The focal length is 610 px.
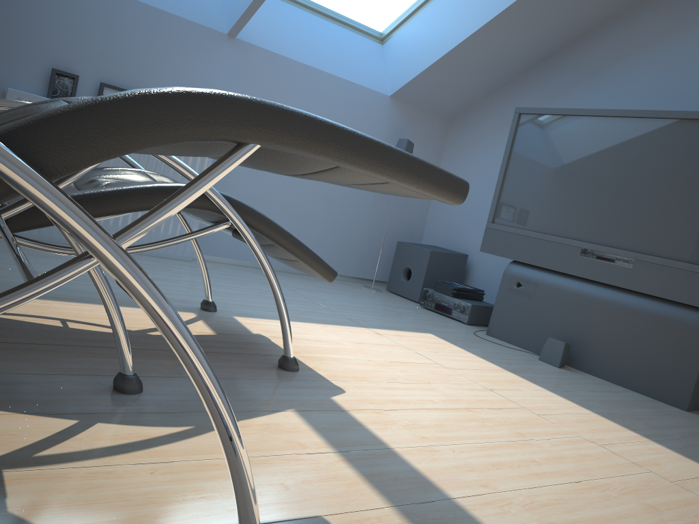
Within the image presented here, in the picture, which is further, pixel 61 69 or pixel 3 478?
pixel 61 69

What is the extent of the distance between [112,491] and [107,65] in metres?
3.14

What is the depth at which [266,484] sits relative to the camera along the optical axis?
1239 millimetres

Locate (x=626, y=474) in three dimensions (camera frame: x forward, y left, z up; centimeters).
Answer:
(180, -83, -63)

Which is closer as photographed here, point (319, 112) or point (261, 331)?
point (261, 331)

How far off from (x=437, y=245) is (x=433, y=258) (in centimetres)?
61

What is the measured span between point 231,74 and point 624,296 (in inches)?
109

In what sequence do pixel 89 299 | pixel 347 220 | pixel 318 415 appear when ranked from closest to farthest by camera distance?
pixel 318 415, pixel 89 299, pixel 347 220

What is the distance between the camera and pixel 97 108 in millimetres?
727

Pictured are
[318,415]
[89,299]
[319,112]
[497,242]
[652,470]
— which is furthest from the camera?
[319,112]

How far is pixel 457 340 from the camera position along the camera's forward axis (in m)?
3.35

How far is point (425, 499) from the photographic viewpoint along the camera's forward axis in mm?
1336

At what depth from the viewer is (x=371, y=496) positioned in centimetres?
129

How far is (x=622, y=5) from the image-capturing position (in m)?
3.92

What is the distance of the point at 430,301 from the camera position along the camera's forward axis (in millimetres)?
4269

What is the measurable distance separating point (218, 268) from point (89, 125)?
3.31m

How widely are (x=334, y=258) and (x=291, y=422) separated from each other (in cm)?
321

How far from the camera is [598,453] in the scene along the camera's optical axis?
1.94m

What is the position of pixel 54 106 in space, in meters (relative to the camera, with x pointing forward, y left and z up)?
(1.19, 0.58, 0.31)

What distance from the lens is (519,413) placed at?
220 cm

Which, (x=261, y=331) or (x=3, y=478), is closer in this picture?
(x=3, y=478)

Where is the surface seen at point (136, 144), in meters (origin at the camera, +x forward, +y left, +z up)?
(0.76, 0.27, 0.15)

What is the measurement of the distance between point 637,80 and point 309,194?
2.32 metres
